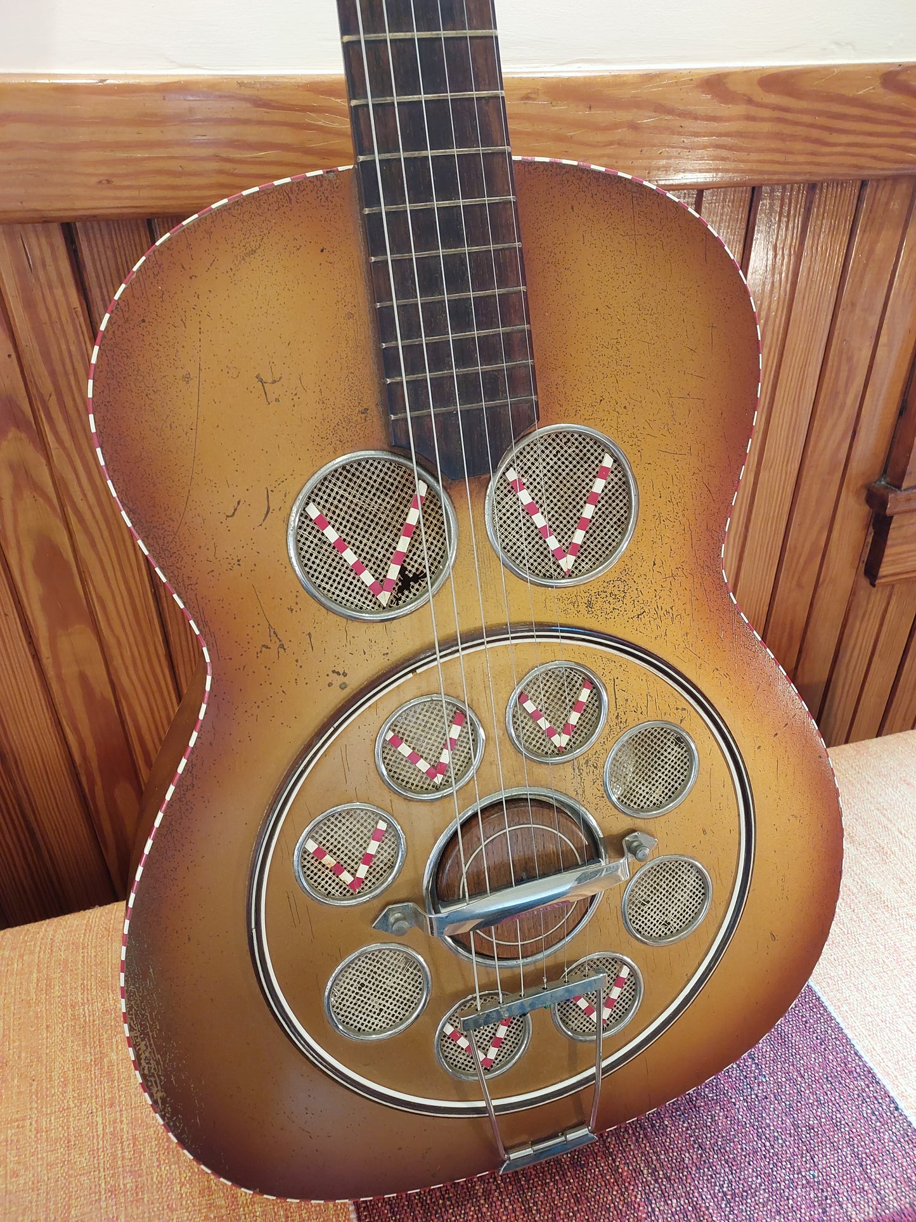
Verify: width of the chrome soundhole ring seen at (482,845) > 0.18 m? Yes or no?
no

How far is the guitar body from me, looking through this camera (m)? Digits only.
0.443

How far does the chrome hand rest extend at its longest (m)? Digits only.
0.129

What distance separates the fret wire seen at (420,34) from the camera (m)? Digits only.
0.395

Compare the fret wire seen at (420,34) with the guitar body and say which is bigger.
guitar body

